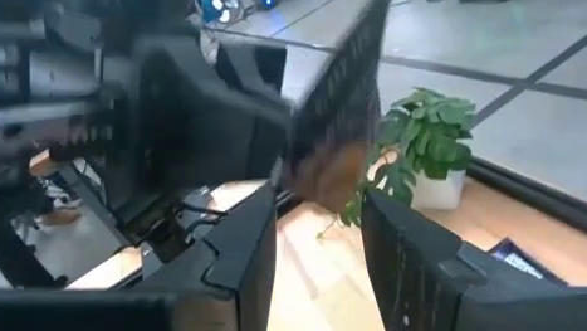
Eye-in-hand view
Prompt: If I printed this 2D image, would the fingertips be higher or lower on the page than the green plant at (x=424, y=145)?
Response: Lower.

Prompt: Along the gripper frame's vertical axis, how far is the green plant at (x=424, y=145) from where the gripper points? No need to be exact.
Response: Down 0.09m.

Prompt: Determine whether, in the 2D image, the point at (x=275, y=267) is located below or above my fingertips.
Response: Below.

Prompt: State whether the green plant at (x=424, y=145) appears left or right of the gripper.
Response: Right.

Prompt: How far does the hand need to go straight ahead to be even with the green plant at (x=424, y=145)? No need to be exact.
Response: 0.28m.

